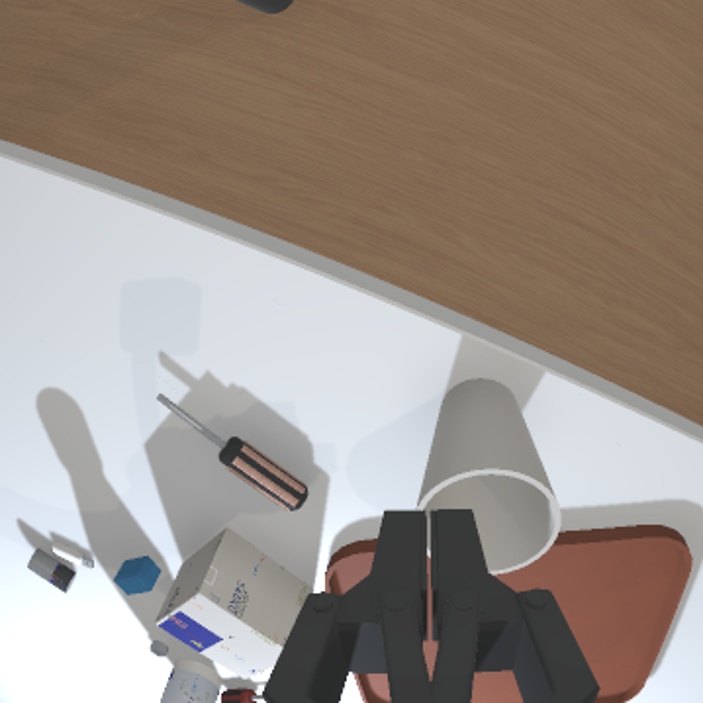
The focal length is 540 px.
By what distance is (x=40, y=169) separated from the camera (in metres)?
0.31

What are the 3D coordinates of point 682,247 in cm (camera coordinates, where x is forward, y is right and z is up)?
(97.1, 68.1, 23.0)

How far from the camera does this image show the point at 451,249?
3.512 ft

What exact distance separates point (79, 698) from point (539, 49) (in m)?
1.39

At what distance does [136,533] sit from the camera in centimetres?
45.0

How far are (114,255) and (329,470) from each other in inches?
8.26

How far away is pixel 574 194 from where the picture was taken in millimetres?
975

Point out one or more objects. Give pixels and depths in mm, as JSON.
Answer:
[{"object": "bottle", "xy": [188, 698], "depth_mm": 498}, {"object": "screwdriver", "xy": [251, 465], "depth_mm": 364}, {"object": "block", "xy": [138, 576], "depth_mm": 439}, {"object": "cup", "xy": [496, 500], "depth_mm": 301}, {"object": "USB stick", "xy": [73, 555], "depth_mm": 475}, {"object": "box", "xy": [234, 606], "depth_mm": 373}]

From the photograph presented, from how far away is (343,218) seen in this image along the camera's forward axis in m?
1.08

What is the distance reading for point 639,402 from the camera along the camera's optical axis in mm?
333

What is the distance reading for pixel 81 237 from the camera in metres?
0.33

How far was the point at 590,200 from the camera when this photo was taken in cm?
97.3

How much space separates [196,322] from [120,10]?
101.8cm

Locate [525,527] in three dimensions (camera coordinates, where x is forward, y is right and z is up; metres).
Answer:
(0.270, 0.092, -0.095)
